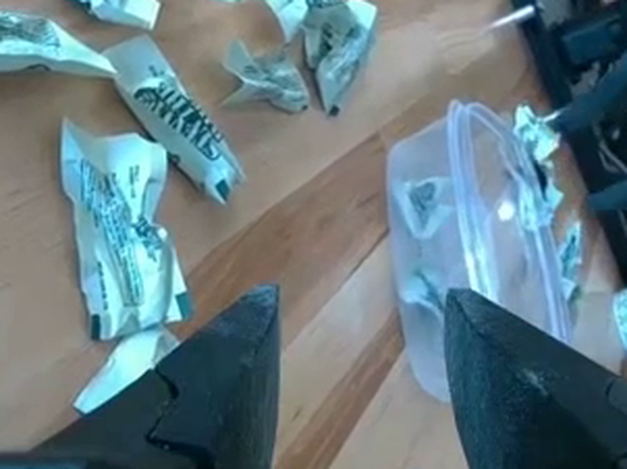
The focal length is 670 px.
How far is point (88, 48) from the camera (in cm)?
18.2
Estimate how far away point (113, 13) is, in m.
0.199
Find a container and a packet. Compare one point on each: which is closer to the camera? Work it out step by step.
Container: at (468, 221), depth ≈ 28.6 cm
Packet: at (113, 167), depth ≈ 18.9 cm
Compare the depths: 18.9 < 28.6
Answer: packet
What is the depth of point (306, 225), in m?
0.266
